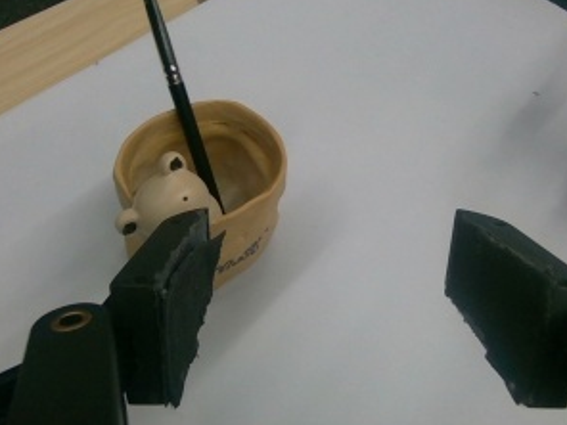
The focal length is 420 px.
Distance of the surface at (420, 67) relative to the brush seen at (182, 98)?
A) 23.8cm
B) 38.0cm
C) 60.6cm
A

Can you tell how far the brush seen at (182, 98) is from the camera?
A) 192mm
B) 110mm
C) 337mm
A

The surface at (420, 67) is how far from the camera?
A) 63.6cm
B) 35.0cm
B

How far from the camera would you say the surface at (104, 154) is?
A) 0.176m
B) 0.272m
B

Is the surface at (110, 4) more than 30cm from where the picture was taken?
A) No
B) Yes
B

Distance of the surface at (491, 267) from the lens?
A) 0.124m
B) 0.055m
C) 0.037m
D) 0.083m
D

